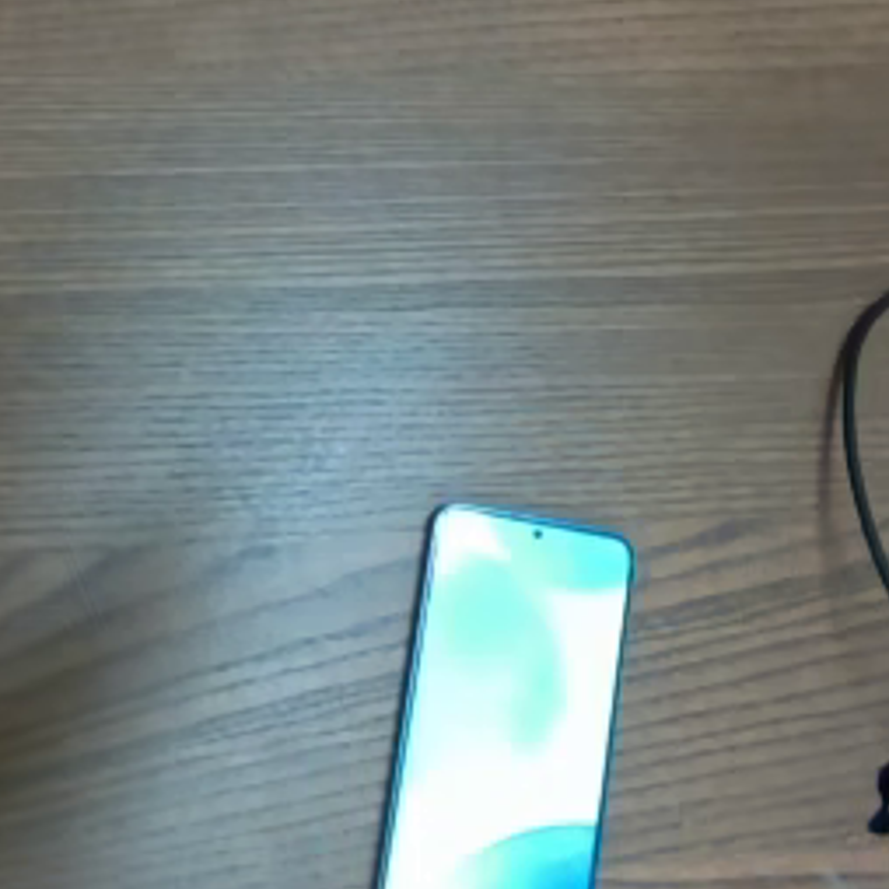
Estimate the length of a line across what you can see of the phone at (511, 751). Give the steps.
Real size ~ 7.3 cm
Edge pixels: (401, 736), (605, 765)
Apparent size = sqrt((605 - 401)**2 + (765 - 736)**2) = 206 px
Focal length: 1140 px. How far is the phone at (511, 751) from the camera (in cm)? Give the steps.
Distance = focal length * real size / apparent size = 1140 * 7.3 / 206 = 40.4 cm
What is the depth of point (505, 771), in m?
0.391
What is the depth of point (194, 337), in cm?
40.4
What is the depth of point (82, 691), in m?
0.380
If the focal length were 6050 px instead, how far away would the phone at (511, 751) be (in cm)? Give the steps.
Distance = focal length * real size / apparent size = 6050 * 7.3 / 206 = 214.4 cm
